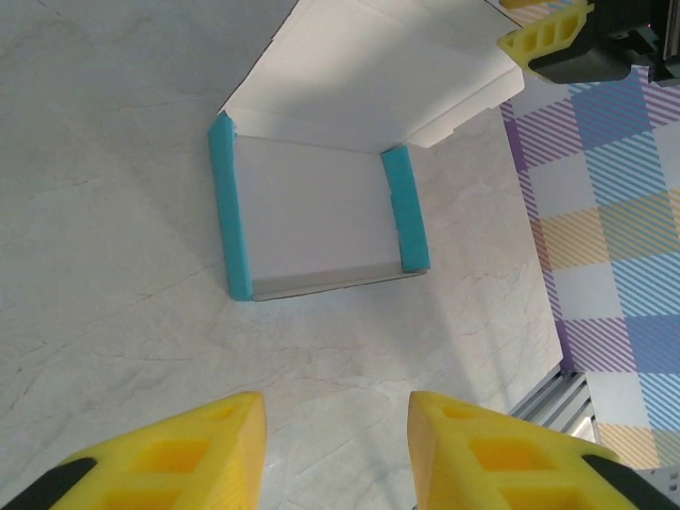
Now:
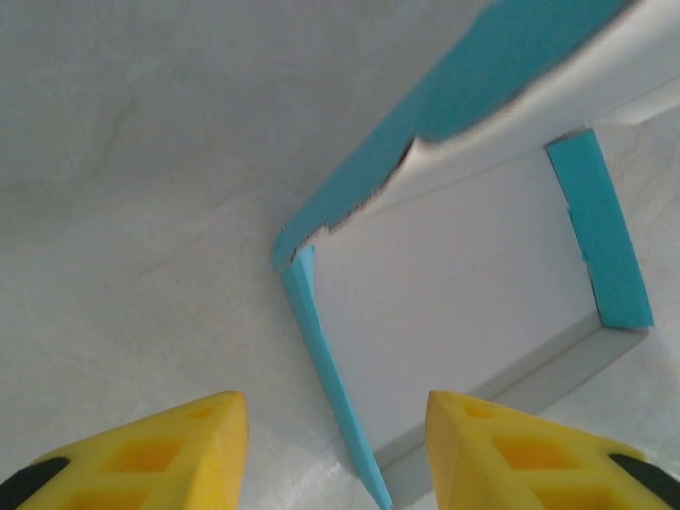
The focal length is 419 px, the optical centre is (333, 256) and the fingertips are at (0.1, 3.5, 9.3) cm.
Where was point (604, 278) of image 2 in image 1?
[407, 242]
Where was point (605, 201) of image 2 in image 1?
[411, 196]
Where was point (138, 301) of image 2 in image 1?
[119, 119]
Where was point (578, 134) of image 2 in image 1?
[398, 148]
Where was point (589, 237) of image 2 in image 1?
[401, 216]
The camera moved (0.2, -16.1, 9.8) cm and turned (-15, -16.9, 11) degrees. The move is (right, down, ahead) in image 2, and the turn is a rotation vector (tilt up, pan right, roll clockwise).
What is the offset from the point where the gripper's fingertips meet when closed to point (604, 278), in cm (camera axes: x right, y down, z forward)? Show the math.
Match in image 1: (407, 242)
Lens distortion: small
Corrected for the turn = (407, 242) rotated by (15, 16.9, -11) degrees = (537, 91)
Shift in y = 91 − 278 = -187 px
Pixels from centre = 91 − 256 = -165 px
Depth = (focal length × move down − pixels from centre × move ahead) ÷ shift = (419 × (-16.1) − (-165) × 9.8) ÷ (-187) = (-6745.9 − (-1617)) ÷ (-187) = -5128.9 ÷ (-187) = 27.4 cm
Right of the camera ≈ 17.9 cm
Down from the camera ≈ 1.5 cm
Offset = (right, down, depth) − fingertips = (17.9, 1.5, 27.4) − (0.1, 3.5, 9.3) = (17.8, -2.0, 18.1) cm
If I closed now, would that point be between the fingertips? no
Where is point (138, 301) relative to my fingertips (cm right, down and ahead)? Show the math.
Match in image 1: (119, 119)
Lens distortion: small
Corrected for the turn = (119, 119) rotated by (15, 16.9, -11) degrees = (212, 42)
Shift in y = 42 − 301 = -259 px
Pixels from centre = 42 − 256 = -214 px
Depth = (focal length × move down − pixels from centre × move ahead) ÷ shift = (419 × (-16.1) − (-214) × 9.8) ÷ (-259) = (-6745.9 − (-2097.2)) ÷ (-259) = -4648.7 ÷ (-259) = 17.9 cm
Right of the camera = (x − centre x) × depth ÷ focal length = (138 − 333) × 17.9 ÷ 419 = -8.3 cm
Down from the camera = (y − centre y) × depth ÷ focal length = (301 − 256) × 17.9 ÷ 419 = 1.9 cm
Offset = (right, down, depth) − fingertips = (-8.3, 1.9, 17.9) − (0.1, 3.5, 9.3) = (-8.4, -1.6, 8.6) cm
If I closed now, would that point be between the fingertips? no
